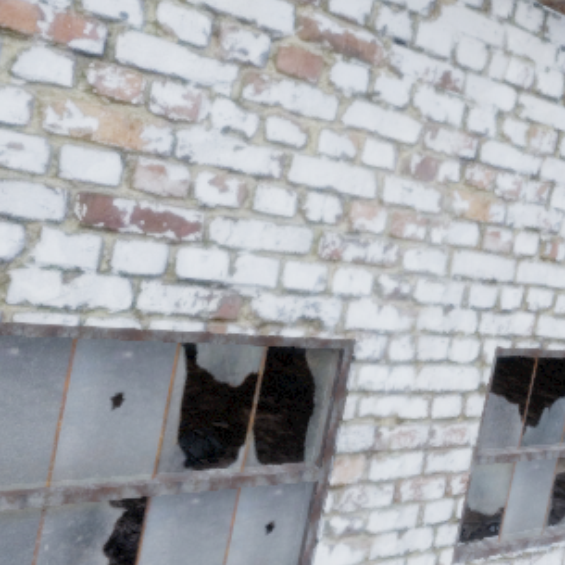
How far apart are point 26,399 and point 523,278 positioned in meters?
8.26

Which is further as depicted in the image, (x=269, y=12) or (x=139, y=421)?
(x=139, y=421)

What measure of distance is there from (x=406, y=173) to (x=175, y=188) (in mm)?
1912

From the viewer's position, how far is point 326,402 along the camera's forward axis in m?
4.94

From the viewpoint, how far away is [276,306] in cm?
434

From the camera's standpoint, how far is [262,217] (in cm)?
412

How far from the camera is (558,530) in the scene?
6.90 m

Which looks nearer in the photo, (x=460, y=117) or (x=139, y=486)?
(x=139, y=486)

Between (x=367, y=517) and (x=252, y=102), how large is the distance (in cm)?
356

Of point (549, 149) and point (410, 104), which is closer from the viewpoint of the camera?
point (410, 104)

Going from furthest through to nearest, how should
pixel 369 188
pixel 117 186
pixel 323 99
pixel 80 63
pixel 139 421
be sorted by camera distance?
pixel 139 421
pixel 369 188
pixel 323 99
pixel 117 186
pixel 80 63

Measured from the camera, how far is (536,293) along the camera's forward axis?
5.72 m

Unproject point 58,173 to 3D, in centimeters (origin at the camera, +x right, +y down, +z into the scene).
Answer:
(-130, -65, 341)

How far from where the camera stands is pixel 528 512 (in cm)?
987

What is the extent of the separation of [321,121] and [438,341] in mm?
2237

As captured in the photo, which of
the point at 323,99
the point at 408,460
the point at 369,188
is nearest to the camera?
the point at 323,99

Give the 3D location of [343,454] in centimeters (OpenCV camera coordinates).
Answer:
(49, 134, 497)

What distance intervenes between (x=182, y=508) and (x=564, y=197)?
19.0 ft

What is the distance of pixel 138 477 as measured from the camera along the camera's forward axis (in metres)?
4.29

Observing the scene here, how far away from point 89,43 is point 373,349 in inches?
122

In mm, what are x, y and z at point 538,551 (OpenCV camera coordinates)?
(2682, 2751, 6597)

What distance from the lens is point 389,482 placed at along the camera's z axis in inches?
209

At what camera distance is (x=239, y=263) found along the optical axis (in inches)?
162
